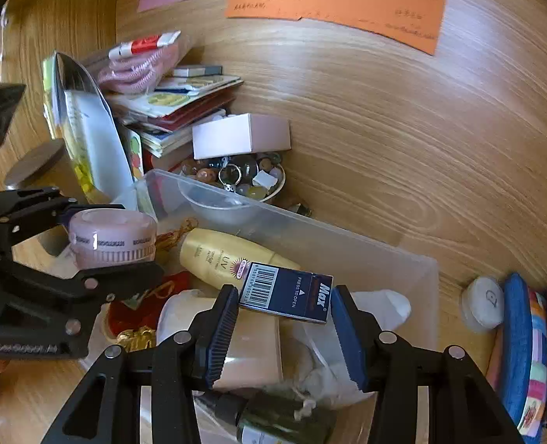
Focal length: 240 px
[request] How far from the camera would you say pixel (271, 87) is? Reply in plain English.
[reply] About 22.3 cm.
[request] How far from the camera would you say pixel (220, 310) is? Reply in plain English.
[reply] About 9.5 cm.
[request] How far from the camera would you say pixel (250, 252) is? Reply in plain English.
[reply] About 19.2 cm.
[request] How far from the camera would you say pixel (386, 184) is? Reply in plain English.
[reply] About 22.1 cm.
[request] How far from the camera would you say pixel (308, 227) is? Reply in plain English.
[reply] About 17.2 cm.
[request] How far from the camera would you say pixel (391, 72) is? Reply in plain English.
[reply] About 15.6 cm.
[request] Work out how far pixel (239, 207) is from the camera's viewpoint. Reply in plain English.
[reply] 19.2 cm from the camera.
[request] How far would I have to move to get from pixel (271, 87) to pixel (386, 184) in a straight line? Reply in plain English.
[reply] Roughly 15.4 cm.
